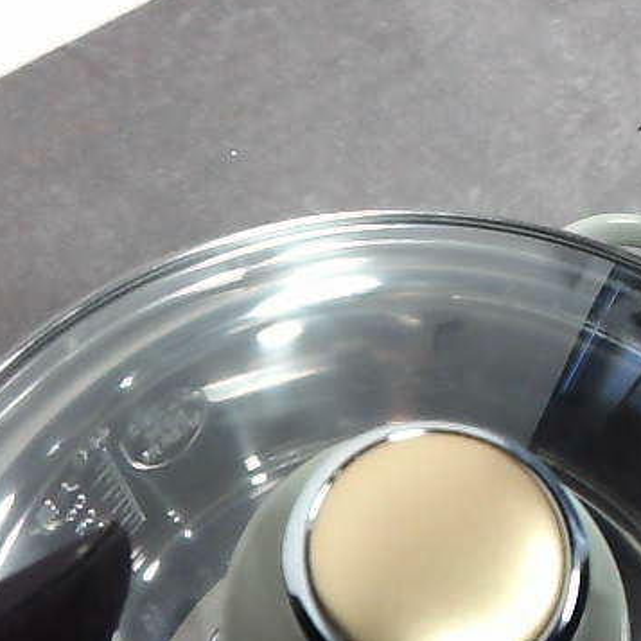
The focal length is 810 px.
For the green knob located at <428, 618>, give the up-or-down offset from the gripper's boresight in the wrist image. (Unit: cm) -> down 0.4
